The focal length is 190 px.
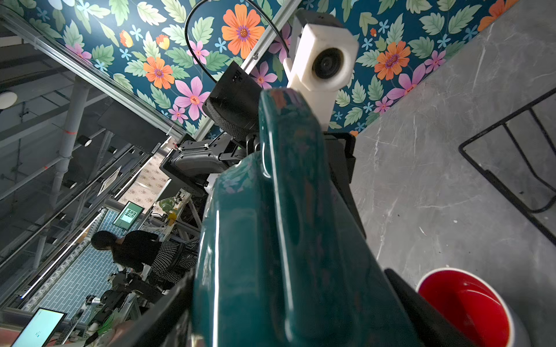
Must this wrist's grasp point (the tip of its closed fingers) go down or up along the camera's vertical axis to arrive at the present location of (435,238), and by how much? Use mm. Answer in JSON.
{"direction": "down", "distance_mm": 64}

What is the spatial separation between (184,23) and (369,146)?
0.62 m

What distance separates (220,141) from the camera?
0.33m

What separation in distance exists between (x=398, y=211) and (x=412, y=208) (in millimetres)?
28

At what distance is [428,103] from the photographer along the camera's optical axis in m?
0.49

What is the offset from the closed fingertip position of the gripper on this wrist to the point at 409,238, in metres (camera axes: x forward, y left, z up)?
(0.270, -0.222, -0.074)

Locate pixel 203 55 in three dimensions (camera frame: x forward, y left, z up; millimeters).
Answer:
(581, 264, 313)

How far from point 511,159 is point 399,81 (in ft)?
1.31

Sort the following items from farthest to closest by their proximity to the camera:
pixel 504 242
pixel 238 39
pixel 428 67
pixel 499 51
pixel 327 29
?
pixel 428 67, pixel 238 39, pixel 499 51, pixel 504 242, pixel 327 29

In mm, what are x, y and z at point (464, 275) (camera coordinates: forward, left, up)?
(231, -205, -121)

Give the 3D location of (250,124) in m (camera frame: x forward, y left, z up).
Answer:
(0.220, 0.045, 0.046)

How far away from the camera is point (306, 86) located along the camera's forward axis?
0.459 ft

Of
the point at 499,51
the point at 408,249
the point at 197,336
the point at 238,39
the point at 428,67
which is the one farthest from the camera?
the point at 428,67

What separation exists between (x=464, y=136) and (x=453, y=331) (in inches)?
17.62

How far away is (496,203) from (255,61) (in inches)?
23.52

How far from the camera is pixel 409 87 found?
0.63 m

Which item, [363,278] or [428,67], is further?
[428,67]

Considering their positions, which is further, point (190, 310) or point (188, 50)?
point (188, 50)

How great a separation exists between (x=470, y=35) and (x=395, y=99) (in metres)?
0.23

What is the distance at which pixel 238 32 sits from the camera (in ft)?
1.80

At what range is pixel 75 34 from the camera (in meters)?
0.55

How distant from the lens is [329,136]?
0.569ft

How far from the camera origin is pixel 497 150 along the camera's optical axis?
33.0 centimetres

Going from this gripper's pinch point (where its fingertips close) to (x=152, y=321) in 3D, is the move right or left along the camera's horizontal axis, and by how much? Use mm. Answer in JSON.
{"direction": "left", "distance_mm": 43}

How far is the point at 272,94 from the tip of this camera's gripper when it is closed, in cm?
7.9

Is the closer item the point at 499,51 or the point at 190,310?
the point at 190,310

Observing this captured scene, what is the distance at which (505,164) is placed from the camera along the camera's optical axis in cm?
31.1
